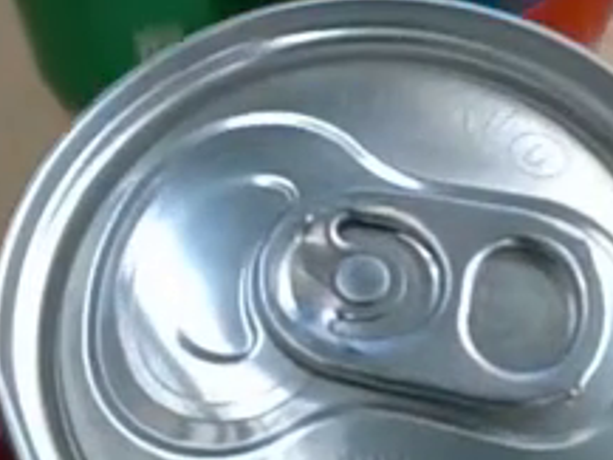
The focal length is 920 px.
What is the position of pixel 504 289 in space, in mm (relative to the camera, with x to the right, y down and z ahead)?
(15, 5, 72)

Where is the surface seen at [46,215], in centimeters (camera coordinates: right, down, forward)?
(-2.1, -0.1, 7.4)

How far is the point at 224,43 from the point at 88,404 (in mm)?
34

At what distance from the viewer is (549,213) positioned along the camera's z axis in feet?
0.244

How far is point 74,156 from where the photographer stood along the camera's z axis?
7.7cm

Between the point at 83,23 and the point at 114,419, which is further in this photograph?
the point at 83,23

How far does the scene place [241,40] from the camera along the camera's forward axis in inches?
3.24

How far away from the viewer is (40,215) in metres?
0.074

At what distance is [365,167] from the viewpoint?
7.7cm

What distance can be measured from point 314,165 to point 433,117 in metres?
0.011

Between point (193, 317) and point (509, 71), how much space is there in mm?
35

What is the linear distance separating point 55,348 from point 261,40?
0.107ft

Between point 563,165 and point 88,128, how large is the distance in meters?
0.040

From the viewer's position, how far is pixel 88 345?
0.070m

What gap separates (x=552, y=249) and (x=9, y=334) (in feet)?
0.140

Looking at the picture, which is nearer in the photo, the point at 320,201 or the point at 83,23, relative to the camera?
the point at 320,201

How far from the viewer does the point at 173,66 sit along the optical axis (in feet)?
0.266

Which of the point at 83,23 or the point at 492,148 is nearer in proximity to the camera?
the point at 492,148

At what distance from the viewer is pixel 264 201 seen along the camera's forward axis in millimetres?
76

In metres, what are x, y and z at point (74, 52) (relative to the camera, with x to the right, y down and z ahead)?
(-0.057, -0.043, 0.223)

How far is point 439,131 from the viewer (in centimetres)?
7.9
